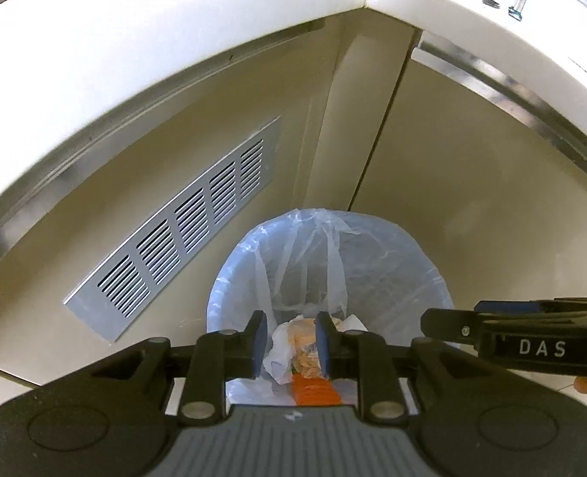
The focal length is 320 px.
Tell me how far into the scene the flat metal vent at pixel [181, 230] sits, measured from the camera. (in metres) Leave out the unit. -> 0.232
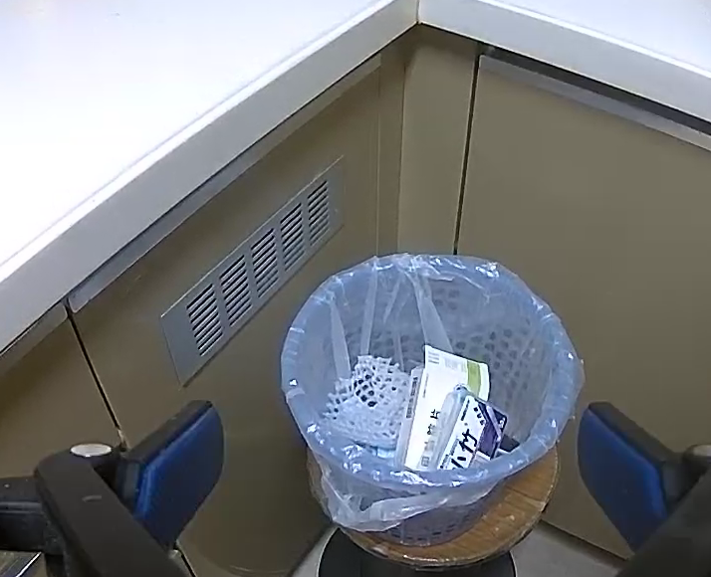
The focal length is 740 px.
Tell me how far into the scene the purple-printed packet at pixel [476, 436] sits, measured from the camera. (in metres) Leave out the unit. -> 0.626
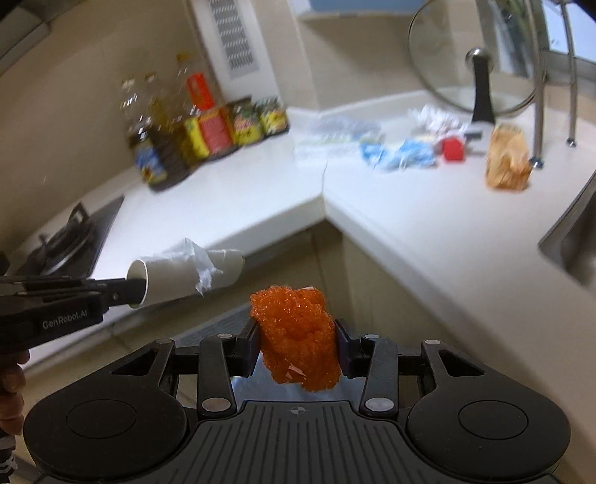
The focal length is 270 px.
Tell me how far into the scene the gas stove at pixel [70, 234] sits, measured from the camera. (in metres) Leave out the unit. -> 0.488
